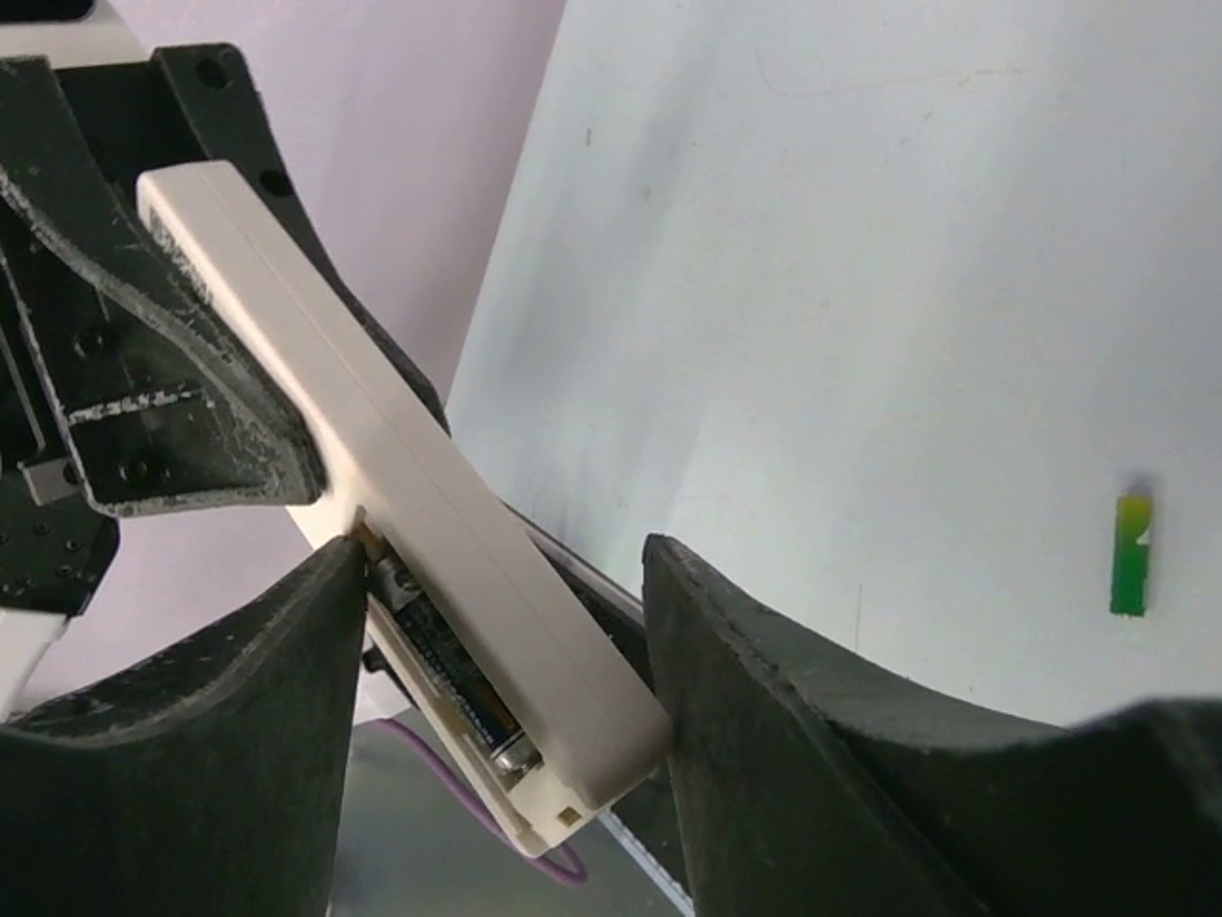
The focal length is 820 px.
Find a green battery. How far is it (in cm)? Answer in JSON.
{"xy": [1135, 507], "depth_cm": 30.0}
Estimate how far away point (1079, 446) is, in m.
0.319
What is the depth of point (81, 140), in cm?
17.5
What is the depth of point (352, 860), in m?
0.755
